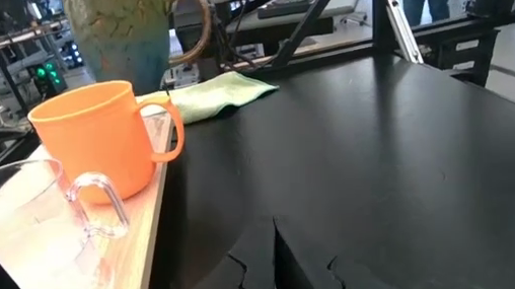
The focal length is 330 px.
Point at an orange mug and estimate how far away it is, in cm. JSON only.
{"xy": [88, 121], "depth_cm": 24.3}
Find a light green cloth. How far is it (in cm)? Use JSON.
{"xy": [232, 89], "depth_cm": 57.8}
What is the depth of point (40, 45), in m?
3.850
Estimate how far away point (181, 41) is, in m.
0.624
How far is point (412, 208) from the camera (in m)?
0.276
